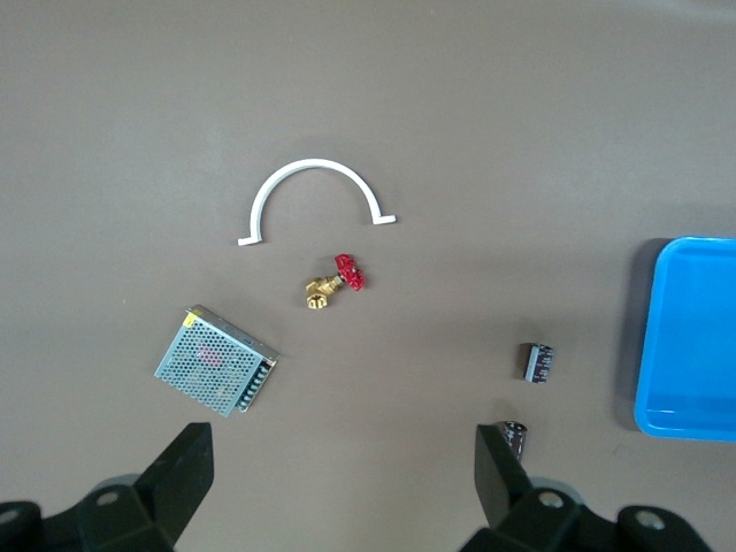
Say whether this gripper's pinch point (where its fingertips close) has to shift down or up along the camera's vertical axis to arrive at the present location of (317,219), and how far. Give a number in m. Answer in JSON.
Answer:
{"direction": "up", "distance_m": 0.142}

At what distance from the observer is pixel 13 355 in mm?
607

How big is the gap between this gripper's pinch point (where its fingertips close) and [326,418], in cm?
47.2

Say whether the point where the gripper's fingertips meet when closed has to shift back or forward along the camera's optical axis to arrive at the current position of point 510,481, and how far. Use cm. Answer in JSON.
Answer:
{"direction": "back", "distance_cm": 4.9}

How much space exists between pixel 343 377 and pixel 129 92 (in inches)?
18.03

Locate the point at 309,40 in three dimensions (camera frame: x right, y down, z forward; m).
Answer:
(-0.076, -0.296, 0.546)

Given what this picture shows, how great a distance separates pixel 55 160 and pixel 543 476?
78.2cm

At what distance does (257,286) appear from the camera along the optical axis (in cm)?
59.1

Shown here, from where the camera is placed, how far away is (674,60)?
1.790 feet

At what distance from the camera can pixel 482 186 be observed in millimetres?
569

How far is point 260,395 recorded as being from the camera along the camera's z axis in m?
0.612

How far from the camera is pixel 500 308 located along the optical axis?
592 millimetres

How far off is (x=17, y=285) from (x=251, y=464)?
397 millimetres

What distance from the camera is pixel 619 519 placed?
98 millimetres

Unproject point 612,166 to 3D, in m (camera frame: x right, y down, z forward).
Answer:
(0.307, -0.146, 0.564)

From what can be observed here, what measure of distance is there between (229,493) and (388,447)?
23.8cm

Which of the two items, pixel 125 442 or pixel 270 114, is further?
pixel 125 442

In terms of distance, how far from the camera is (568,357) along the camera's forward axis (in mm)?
600

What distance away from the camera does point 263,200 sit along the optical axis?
565mm

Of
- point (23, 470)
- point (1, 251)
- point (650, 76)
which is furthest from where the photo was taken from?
point (23, 470)

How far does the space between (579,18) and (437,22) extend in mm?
173

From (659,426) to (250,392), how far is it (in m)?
0.543

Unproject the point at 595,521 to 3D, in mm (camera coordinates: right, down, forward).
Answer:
(53, 57, 104)

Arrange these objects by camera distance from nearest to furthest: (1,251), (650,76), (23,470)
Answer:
(650,76)
(1,251)
(23,470)

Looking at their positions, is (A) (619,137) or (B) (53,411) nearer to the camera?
(A) (619,137)

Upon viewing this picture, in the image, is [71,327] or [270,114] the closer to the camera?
[270,114]

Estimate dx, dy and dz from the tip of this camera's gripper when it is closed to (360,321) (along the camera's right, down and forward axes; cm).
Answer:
(-0.5, -0.8, 43.2)
